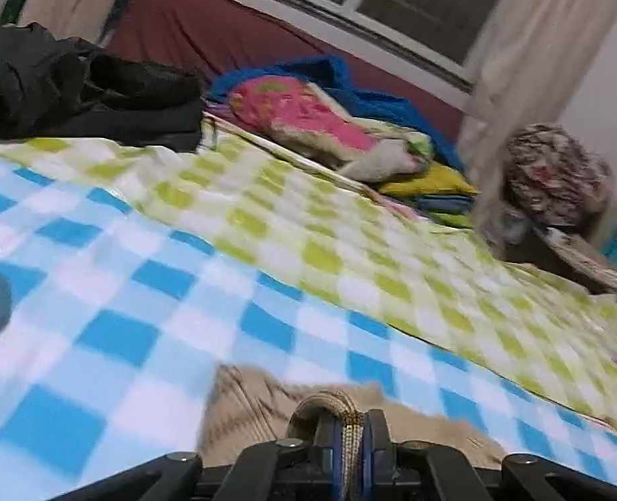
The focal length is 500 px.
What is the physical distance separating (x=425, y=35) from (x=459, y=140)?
604 millimetres

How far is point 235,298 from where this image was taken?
486 mm

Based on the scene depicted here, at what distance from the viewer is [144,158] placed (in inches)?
27.97

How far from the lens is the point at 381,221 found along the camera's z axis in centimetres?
103.8

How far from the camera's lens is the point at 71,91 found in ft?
2.200

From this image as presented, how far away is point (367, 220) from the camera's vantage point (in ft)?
3.245

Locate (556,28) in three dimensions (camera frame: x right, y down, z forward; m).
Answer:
(1.088, -1.042, 1.891)

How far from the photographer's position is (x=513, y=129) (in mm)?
2006

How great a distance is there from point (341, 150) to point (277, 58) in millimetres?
568

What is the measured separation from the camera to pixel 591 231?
205.0cm

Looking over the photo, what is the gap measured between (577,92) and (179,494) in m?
2.589

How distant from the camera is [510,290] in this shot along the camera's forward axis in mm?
1001

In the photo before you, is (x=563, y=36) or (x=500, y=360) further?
(x=563, y=36)

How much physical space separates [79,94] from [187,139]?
0.721 feet

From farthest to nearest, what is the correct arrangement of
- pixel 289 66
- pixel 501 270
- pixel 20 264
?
pixel 289 66
pixel 501 270
pixel 20 264

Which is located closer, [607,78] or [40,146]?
[40,146]

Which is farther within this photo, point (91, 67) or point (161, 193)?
point (91, 67)

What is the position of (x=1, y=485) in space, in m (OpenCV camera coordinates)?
(-0.161, 0.113, 0.197)

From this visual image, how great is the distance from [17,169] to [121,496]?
22.12 inches

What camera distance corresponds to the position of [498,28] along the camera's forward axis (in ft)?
6.486

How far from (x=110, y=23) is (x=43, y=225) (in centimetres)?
193.6

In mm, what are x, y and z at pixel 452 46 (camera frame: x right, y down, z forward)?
(689, -1029, 2249)

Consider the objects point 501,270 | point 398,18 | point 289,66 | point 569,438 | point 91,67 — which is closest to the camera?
point 569,438
